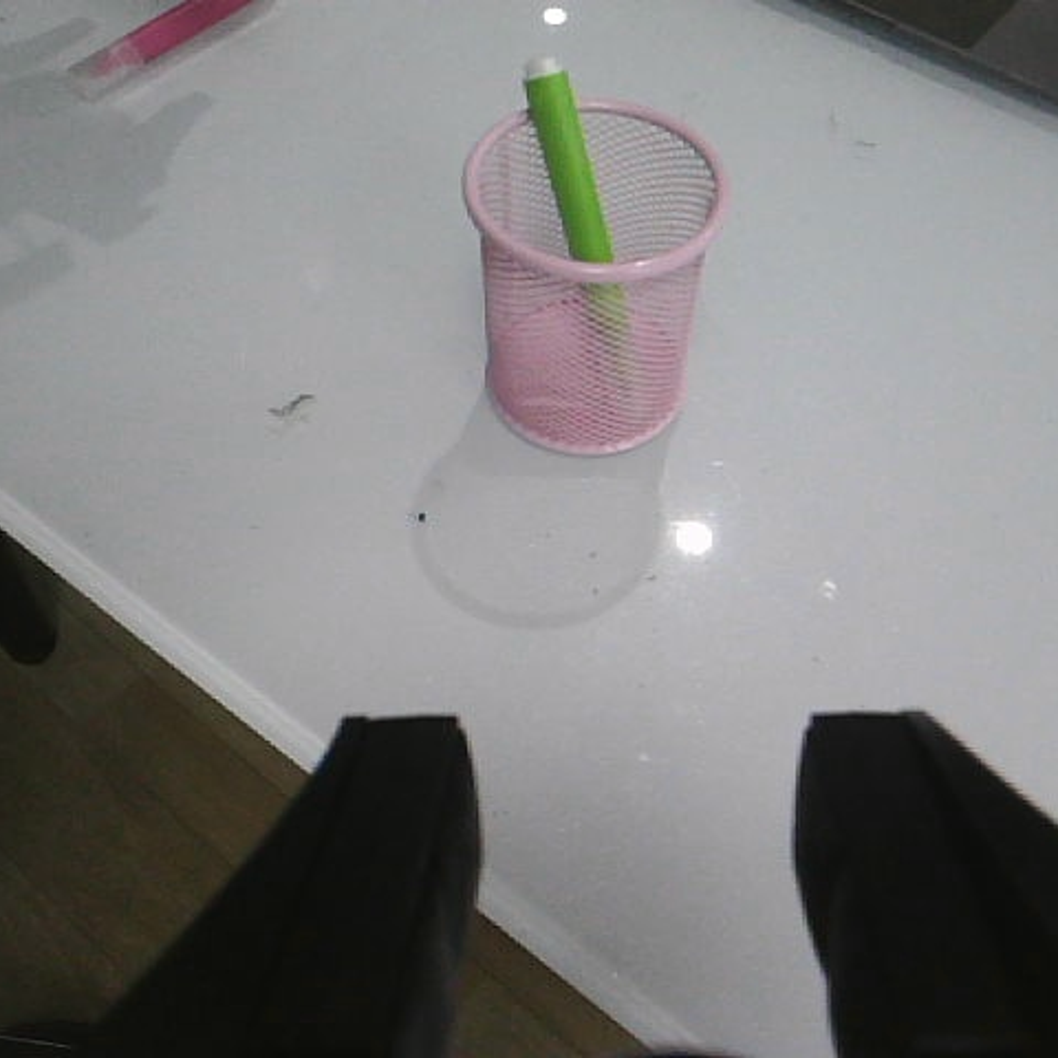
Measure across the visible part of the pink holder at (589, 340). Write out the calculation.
Actual span ≈ 7.3 cm
Edge pixels: (486, 291), (700, 265)
Span in the image = sqrt((700 - 486)^2 + (291 - 265)^2) = 216 px
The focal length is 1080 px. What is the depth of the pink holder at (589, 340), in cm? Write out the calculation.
Depth = focal length * actual span / span in the image = 1080 * 7.3 / 216 = 36.5 cm
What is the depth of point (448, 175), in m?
0.51
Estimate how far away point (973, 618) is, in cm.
38.8
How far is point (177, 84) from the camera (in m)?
0.53
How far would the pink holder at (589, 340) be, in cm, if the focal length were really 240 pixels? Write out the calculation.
Depth = focal length * actual span / span in the image = 240 * 7.3 / 216 = 8.1 cm
